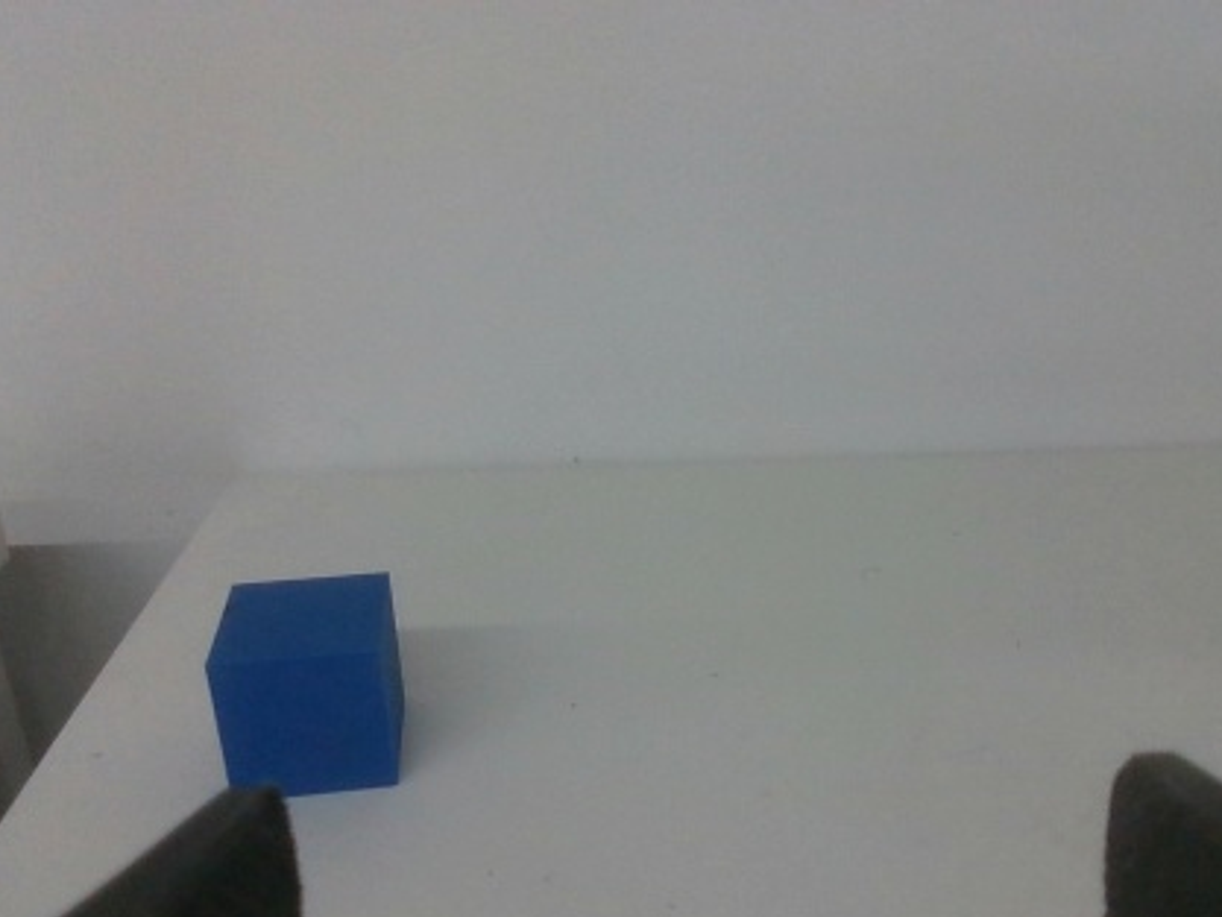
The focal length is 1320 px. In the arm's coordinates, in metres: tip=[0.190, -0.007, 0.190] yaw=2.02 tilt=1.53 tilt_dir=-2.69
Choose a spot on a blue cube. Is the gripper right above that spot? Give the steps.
Blue cube: pixel (309, 684)
Spot straight below the gripper: below the picture
Offset right in the picture ≈ -0.116 m
Offset up in the picture ≈ 0.251 m
Picture right, in the arm's axes = (cos(yaw), sin(yaw)) = (cos(2.02), sin(2.02)) = (-0.434, 0.901)
Picture up, in the arm's axes = (-sin(yaw), cos(yaw)) = (-0.901, -0.434)
Move = offset right × picture right + offset up × picture up = -0.116 × (-0.434, 0.901) + 0.251 × (-0.901, -0.434) = (-0.176, -0.213) m
Goal = tip + move = (0.190, -0.007) + (-0.176, -0.213) = (0.014, -0.220) m
Length of the move = √((-0.176)² + (-0.213)²) = 0.276 m
Lined up (within 0.02 m)? 0.276 ≥ 0.02, so no
